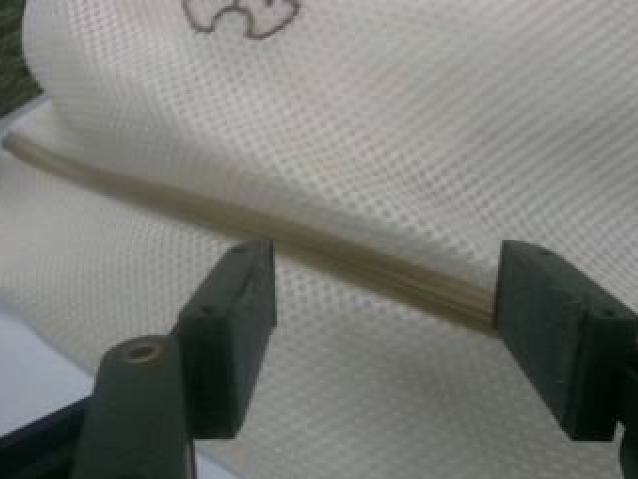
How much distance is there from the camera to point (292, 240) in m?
0.16

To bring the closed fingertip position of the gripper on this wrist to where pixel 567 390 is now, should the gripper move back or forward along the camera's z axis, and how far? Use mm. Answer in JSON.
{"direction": "back", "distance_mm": 39}

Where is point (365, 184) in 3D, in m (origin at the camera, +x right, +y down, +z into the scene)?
(0.016, -0.019, 0.149)

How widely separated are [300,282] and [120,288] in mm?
87

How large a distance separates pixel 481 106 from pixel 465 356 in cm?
9.1

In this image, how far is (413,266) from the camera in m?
0.14

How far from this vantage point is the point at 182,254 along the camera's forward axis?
0.607 feet

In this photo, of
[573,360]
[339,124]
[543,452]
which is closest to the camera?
[573,360]

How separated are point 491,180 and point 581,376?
0.303 ft

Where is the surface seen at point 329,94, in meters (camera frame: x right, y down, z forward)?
(0.004, -0.056, 0.167)

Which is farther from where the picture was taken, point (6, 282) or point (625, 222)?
point (6, 282)

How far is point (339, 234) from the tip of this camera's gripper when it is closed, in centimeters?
3.9

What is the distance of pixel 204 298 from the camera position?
0.08m

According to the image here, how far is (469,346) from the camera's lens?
130 millimetres

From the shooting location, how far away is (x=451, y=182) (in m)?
0.15

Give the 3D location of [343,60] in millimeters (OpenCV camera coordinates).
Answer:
(10, -70, 170)

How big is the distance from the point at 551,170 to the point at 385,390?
0.320 ft

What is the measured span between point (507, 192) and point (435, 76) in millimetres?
52

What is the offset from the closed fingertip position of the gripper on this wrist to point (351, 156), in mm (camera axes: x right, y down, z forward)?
(-4, -37, 47)

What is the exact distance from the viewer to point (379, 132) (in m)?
0.16

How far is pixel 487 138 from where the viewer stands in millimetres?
155

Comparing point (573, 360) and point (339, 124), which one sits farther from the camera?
point (339, 124)

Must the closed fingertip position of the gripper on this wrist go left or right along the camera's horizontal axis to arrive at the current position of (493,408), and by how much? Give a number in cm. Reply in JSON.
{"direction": "right", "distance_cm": 3.6}

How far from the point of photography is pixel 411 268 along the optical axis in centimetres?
13.5

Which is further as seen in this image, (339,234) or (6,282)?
(6,282)

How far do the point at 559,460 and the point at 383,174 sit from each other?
0.10 meters

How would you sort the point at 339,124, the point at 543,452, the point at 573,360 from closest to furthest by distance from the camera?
1. the point at 573,360
2. the point at 543,452
3. the point at 339,124
